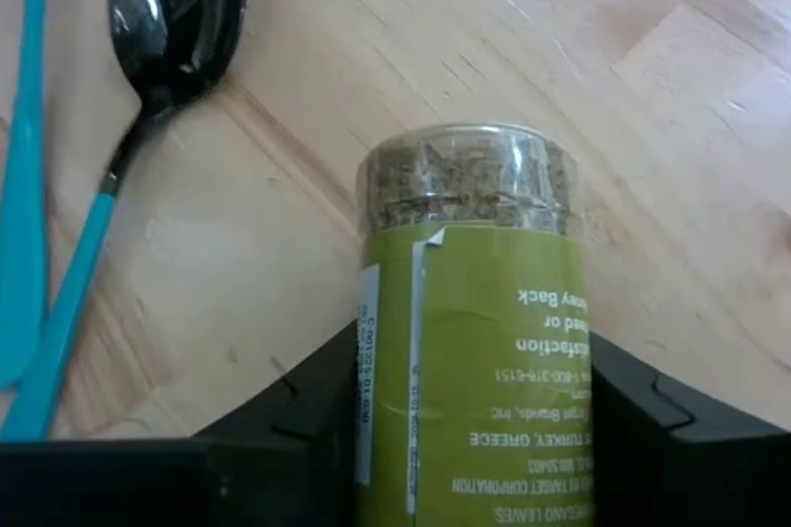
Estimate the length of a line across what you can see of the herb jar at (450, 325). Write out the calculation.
Real size ≈ 3.7 cm
Edge pixels: (358, 325), (588, 325)
Size in pixels = 588 - 358 = 230 px
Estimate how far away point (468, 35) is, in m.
0.134
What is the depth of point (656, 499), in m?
0.066
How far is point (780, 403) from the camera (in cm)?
10.6
